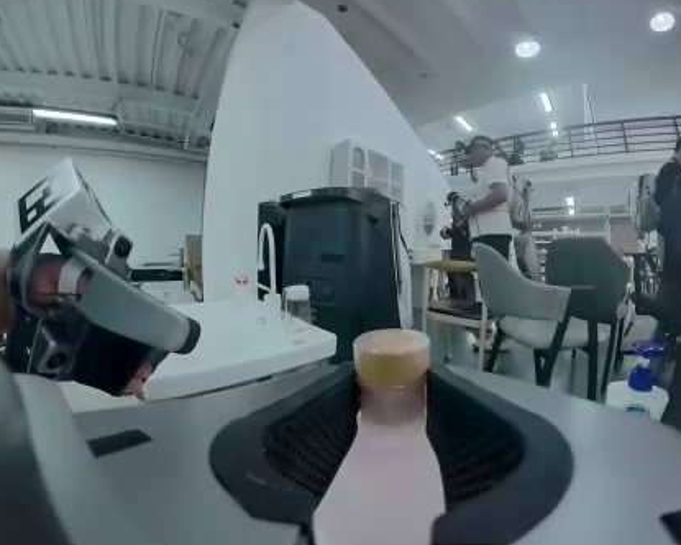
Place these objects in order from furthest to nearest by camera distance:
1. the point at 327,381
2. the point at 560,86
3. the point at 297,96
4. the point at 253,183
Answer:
the point at 560,86
the point at 297,96
the point at 253,183
the point at 327,381

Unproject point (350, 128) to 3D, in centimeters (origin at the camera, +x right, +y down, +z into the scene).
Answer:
(6.7, -167.0, 262.4)

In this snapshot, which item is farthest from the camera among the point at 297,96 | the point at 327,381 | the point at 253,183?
the point at 297,96

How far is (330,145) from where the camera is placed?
2.464m

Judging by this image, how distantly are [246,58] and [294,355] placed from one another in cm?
166.2

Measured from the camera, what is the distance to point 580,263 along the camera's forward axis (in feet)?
2.734

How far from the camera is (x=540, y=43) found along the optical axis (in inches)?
107.10

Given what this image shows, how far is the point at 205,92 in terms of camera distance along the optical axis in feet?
7.135

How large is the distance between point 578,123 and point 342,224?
6.447m

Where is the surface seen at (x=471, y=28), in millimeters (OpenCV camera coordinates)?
(2460, -4989, 3180)

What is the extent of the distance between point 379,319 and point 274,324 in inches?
22.42

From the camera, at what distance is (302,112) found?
2182 millimetres

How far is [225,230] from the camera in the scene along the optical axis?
1.263m

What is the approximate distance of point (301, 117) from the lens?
217.1cm

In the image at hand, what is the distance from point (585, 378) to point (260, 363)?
1669 millimetres

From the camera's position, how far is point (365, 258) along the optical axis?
3.756 feet

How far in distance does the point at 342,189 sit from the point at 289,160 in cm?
130.7

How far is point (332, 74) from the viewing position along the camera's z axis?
2.362 meters

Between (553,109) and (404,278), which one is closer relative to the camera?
(404,278)

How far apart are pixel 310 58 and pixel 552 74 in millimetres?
5198

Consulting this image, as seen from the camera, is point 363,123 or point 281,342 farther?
point 363,123

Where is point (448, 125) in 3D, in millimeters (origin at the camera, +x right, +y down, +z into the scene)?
(2721, -3835, 5352)

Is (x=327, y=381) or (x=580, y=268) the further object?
(x=580, y=268)
